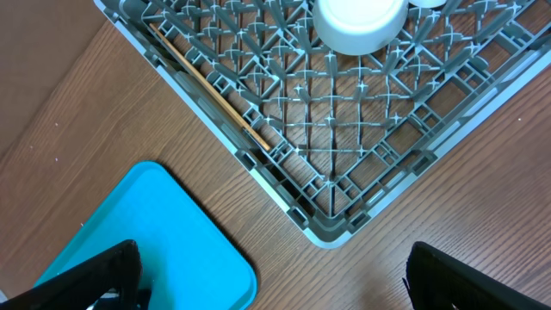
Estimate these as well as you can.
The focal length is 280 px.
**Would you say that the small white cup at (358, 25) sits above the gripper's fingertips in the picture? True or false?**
True.

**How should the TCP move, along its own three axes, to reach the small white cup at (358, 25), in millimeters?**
Right by 95 mm, up by 73 mm, forward by 276 mm.

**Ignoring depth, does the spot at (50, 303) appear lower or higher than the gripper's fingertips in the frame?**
Lower.

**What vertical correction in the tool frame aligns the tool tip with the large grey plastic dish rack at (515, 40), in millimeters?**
Up by 57 mm.

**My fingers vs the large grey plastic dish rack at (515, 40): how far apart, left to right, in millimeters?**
Right by 298 mm.

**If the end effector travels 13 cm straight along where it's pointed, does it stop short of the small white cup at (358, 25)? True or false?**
True.

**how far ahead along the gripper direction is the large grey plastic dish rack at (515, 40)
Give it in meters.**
Roughly 0.301 m.

